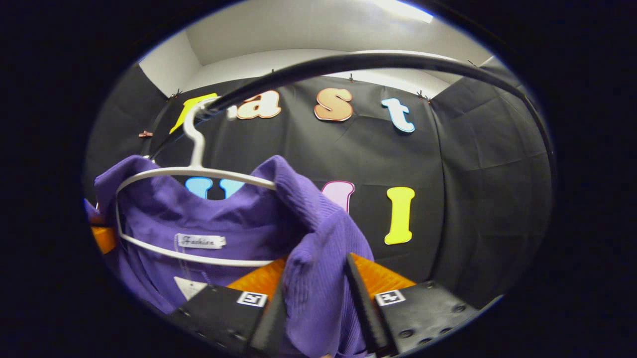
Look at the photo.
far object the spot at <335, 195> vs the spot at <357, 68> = The spot at <335, 195>.
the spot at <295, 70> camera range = 3.4 in.
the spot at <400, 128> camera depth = 29.2 in.
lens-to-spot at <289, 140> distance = 25.9 in.
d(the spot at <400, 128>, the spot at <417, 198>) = 17.0 in.
